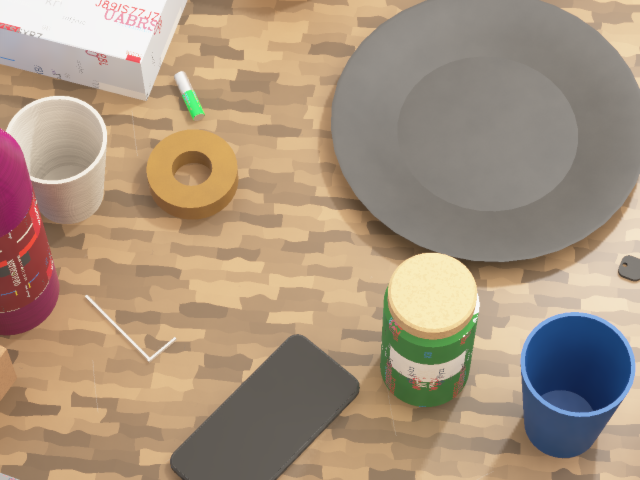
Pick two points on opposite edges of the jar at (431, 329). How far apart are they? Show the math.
Real size ≈ 6.6 cm
Edge pixels: (382, 327), (475, 332)
Size in the image = √((475 - 382)² + (332 - 327)²) = 93 px
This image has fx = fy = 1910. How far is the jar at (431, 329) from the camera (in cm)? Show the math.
Depth = focal length · real size / size in the image = 1910 · 6.6 / 93 = 135.5 cm
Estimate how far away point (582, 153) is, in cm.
152.3
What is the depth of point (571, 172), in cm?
151.6
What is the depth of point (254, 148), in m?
1.533
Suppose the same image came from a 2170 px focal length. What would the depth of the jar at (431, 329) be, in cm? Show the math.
Depth = focal length · real size / size in the image = 2170 · 6.6 / 93 = 154.0 cm
